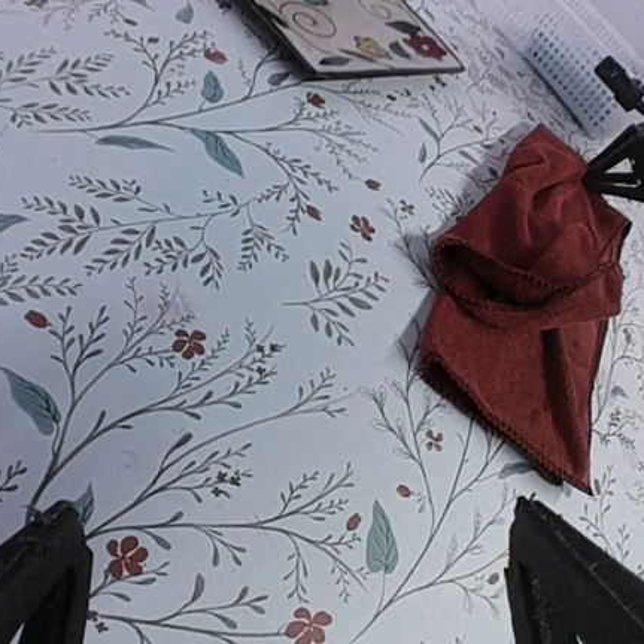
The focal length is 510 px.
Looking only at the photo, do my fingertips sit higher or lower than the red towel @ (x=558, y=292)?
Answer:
lower
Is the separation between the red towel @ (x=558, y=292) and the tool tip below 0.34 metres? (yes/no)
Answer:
yes
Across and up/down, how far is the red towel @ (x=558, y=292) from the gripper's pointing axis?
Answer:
right: 0.147 metres, then down: 0.033 metres
